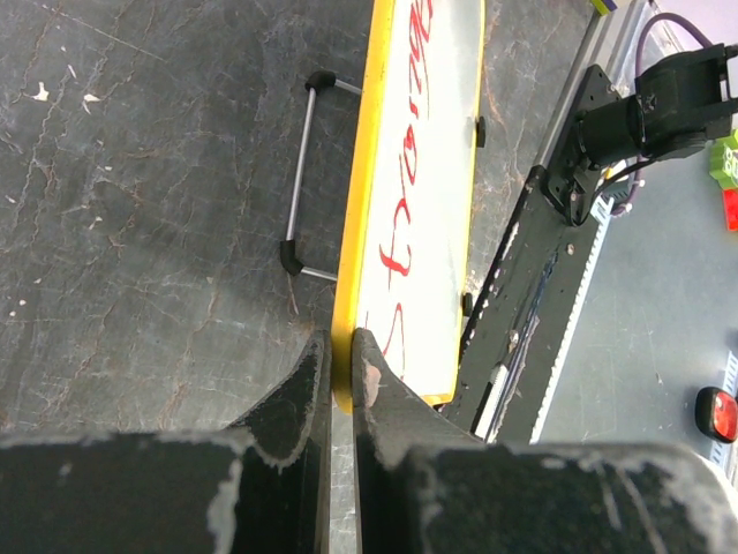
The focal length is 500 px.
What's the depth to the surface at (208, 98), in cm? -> 32.8 cm
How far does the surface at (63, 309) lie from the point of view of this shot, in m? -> 0.270 m
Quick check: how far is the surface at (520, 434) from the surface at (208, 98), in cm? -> 39.1 cm
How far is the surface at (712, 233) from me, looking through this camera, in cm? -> 74.6 cm
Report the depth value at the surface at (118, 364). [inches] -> 11.1 in
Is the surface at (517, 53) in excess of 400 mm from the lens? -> Yes
